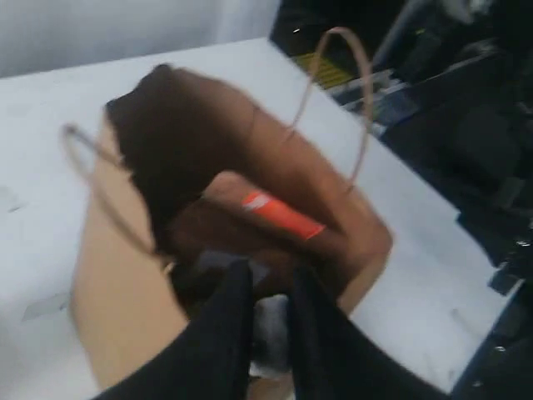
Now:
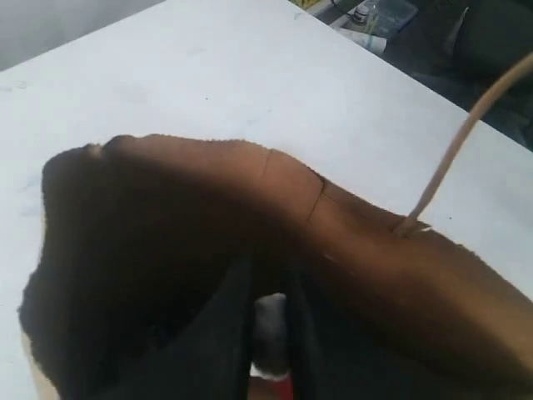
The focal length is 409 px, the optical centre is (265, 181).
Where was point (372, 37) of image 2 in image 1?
[374, 122]
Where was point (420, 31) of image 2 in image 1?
[419, 127]
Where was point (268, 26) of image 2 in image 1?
[273, 79]
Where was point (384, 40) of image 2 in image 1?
[382, 127]
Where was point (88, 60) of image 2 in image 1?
[133, 72]
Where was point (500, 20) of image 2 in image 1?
[482, 126]
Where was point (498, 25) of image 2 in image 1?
[480, 130]
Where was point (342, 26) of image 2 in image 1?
[353, 109]
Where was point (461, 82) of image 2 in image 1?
[447, 176]
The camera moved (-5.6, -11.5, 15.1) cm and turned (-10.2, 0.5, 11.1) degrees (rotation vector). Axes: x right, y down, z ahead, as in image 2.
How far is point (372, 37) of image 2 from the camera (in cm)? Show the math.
Same point in image 1: (374, 122)
Lens distortion: small
Corrected for the turn = (374, 122) rotated by (10.2, -0.5, -11.1) degrees = (354, 25)
Disparity in x = 354 - 372 = -18 px
Pixels from centre = 354 - 265 = 89 px
Depth = (focal length * move right - pixels from centre * move ahead) / disparity = (409 * (-5.6) - 89 * 15.1) / (-18) = (-2290.4 - 1343.9) / (-18) = -3634.3 / (-18) = 201.9 cm
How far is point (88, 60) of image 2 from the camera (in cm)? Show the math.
Same point in image 1: (133, 72)
Lens distortion: small
Corrected for the turn = (133, 72) rotated by (10.2, -0.5, -11.1) degrees = (94, 20)
Disparity in y = 20 - 60 = -40 px
Pixels from centre = 20 - 181 = -161 px
Depth = (focal length * move down - pixels from centre * move ahead) / disparity = (409 * (-11.5) - (-161) * 15.1) / (-40) = (-4703.5 - (-2431.1)) / (-40) = -2272.4 / (-40) = 56.8 cm
